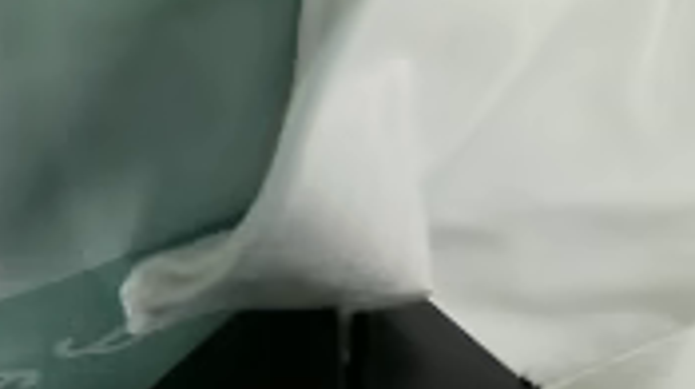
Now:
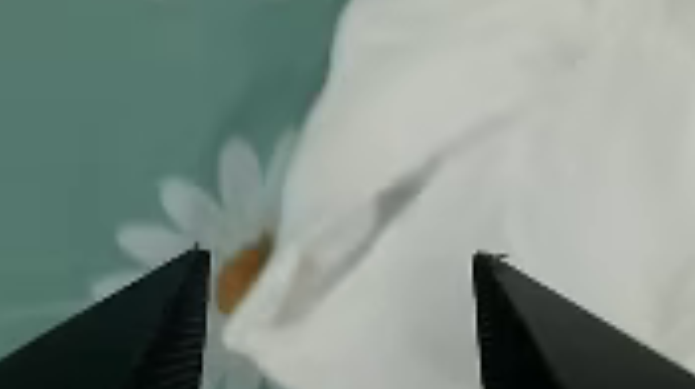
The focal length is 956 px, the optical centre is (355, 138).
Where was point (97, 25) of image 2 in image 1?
out of view
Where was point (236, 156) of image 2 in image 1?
out of view
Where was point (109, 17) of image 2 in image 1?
out of view
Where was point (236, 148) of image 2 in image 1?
out of view
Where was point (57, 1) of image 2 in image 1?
out of view
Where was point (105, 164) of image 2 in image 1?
out of view
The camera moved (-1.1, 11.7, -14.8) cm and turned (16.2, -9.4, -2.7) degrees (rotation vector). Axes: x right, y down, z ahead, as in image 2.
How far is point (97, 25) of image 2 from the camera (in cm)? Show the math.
Match in image 1: out of view, so can't triangulate
Depth by eye ≈ 26.4 cm
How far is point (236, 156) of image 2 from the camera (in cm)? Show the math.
Match in image 1: out of view, so can't triangulate
Depth by eye ≈ 30.3 cm
